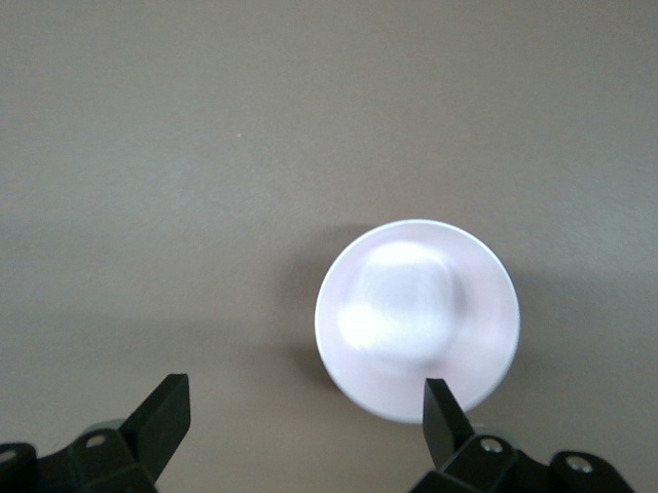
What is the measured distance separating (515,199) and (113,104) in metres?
0.287

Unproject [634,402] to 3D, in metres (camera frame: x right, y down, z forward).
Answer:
(0.212, 0.106, 0.276)

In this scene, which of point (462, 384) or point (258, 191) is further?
point (258, 191)

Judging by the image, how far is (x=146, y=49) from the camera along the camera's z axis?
0.274 m

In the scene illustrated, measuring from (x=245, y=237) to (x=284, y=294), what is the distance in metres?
0.048

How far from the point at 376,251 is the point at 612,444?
215 millimetres

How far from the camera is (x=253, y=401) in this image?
27.8 cm

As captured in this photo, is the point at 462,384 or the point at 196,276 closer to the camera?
the point at 462,384

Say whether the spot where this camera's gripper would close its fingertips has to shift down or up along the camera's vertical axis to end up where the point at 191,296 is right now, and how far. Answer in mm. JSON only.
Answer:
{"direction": "up", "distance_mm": 31}

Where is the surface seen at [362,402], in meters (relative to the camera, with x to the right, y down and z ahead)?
(0.018, 0.091, 0.238)

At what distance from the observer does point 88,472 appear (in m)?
0.092

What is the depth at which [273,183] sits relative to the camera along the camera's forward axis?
27.6 centimetres

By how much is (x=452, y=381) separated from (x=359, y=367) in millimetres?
61

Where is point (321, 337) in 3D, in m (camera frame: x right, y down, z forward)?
(-0.007, 0.054, 0.251)

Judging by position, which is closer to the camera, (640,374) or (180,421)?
(180,421)

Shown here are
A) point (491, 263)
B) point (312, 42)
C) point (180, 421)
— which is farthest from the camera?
point (312, 42)

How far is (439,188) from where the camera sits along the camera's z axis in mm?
276

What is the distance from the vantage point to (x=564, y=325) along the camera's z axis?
0.907 ft

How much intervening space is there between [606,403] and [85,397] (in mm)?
366

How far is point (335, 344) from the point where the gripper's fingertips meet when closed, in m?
0.094

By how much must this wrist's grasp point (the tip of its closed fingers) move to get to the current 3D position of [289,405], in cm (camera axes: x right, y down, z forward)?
(-2.0, 4.6, 11.4)

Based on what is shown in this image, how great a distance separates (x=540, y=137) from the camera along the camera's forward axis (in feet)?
0.900

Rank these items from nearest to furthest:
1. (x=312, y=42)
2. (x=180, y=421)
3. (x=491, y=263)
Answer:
(x=180, y=421) → (x=491, y=263) → (x=312, y=42)

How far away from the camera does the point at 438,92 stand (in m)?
0.274

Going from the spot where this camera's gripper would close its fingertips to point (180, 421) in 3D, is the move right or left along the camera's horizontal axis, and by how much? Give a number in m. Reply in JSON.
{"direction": "left", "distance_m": 0.044}

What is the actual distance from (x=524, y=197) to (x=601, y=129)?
7.1 centimetres

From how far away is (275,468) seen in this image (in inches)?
10.98
